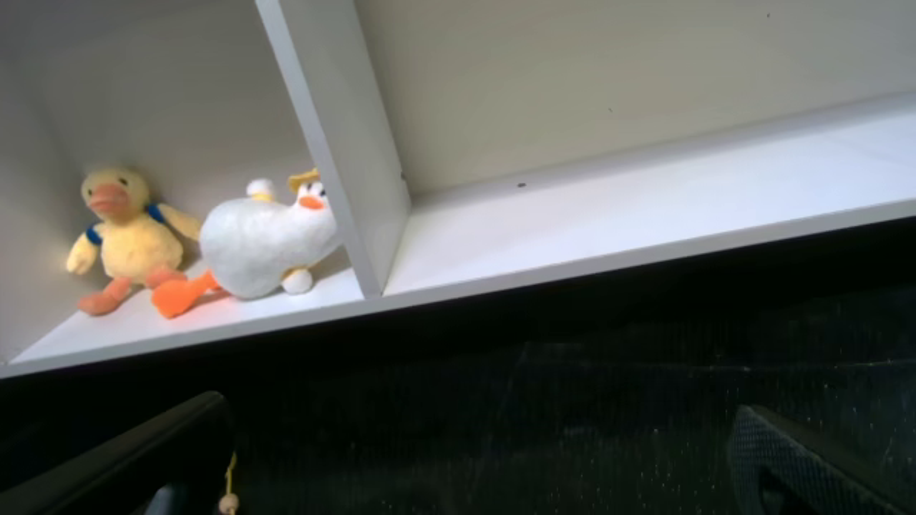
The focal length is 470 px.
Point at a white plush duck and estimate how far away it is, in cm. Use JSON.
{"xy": [258, 246], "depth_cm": 33.4}
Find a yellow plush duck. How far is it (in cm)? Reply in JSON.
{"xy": [126, 233], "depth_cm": 41.9}
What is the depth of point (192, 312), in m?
0.366
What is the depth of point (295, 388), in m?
0.402
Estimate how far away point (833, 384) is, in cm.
28.3
